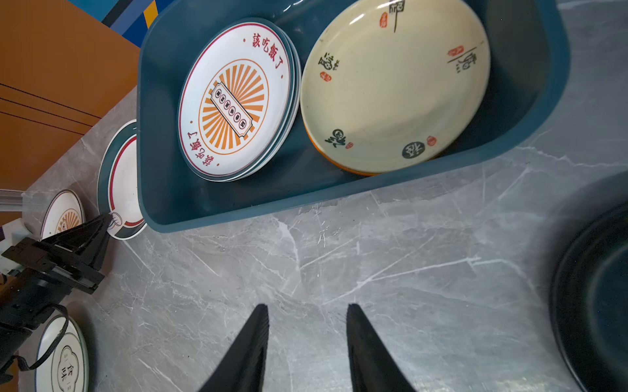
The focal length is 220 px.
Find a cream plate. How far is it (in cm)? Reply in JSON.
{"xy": [395, 72], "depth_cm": 19.9}
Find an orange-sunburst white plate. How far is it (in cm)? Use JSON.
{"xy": [238, 97], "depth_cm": 25.9}
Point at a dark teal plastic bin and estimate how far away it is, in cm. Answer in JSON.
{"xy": [184, 202], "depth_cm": 27.5}
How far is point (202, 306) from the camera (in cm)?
28.3
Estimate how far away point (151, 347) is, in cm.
31.3
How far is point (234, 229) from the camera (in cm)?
27.4
